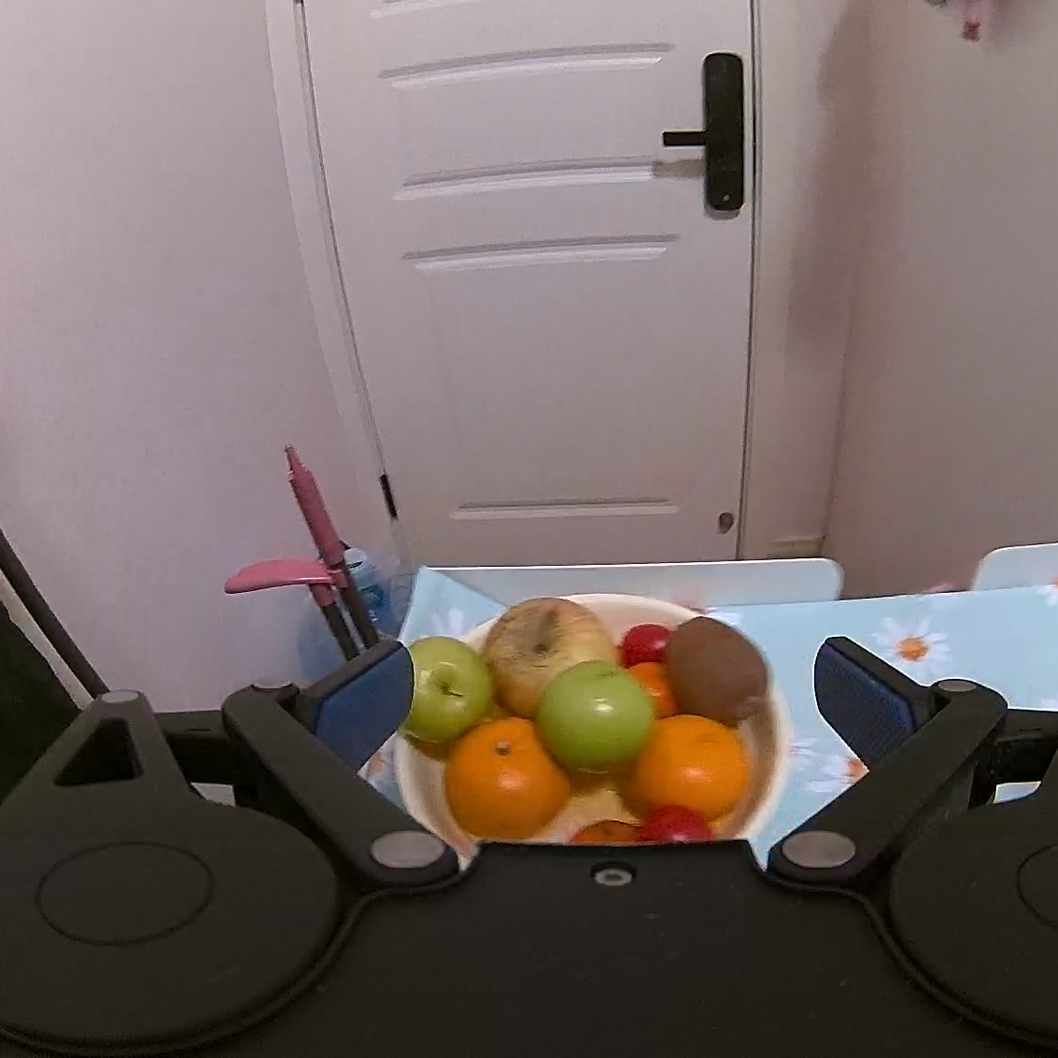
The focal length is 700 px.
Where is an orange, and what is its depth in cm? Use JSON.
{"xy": [506, 785], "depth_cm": 29.3}
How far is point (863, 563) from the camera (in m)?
1.249
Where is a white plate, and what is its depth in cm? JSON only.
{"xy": [765, 735], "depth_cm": 33.7}
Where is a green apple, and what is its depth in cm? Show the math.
Position in the image: (594, 718)
Opposite edges: (554, 678), (634, 757)
Size in pixels = √((634 - 554)² + (757 - 678)²) = 112 px
Physical size ≈ 5.0 cm
Depth = focal length × physical size / size in pixels = 700 × 5.0 / 112 = 31.2 cm
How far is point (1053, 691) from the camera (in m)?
0.368
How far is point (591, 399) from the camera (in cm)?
132.6
